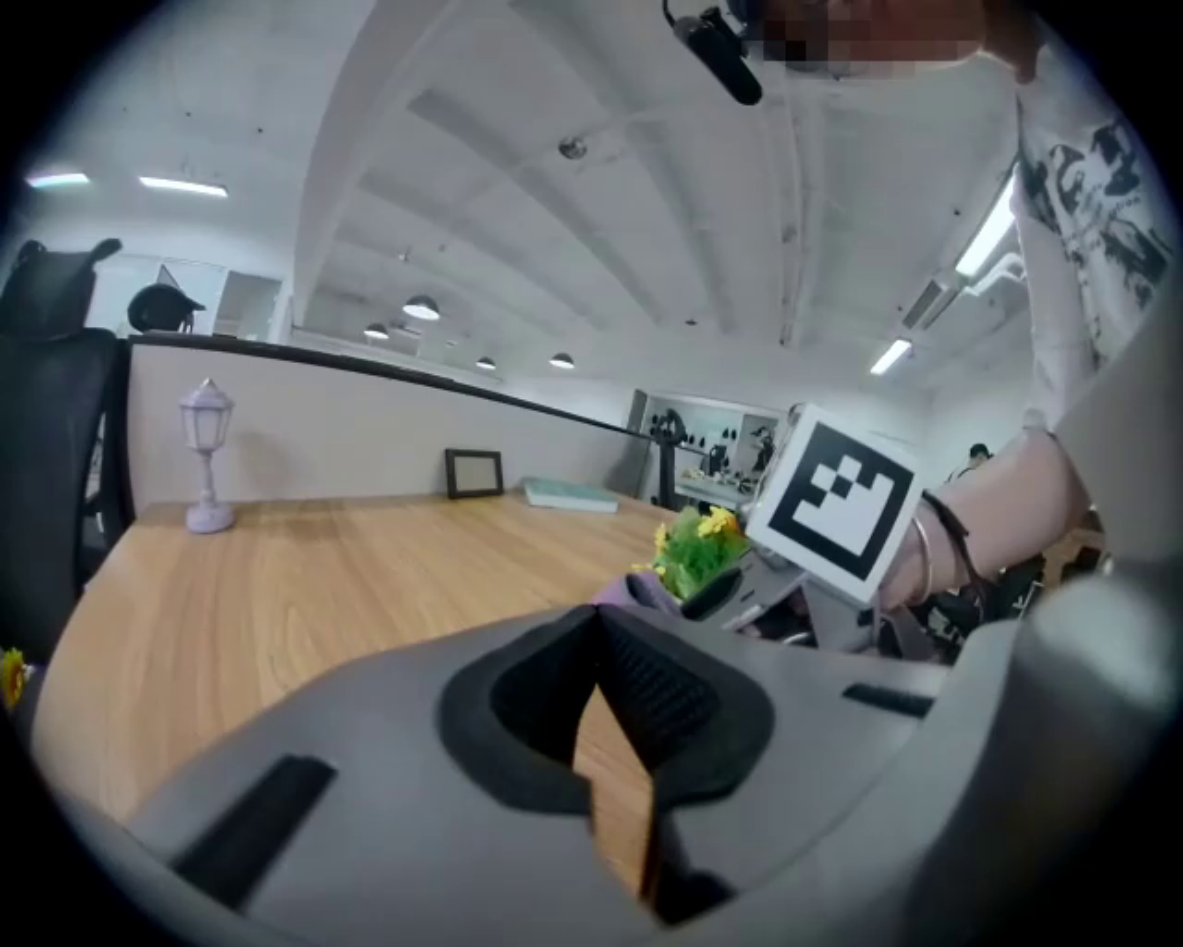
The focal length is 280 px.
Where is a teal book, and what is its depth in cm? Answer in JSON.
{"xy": [557, 494], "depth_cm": 71.5}
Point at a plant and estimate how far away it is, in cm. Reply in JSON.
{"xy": [695, 548], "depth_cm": 25.7}
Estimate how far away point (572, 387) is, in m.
6.146
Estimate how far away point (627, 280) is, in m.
3.975
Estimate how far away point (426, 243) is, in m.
3.074
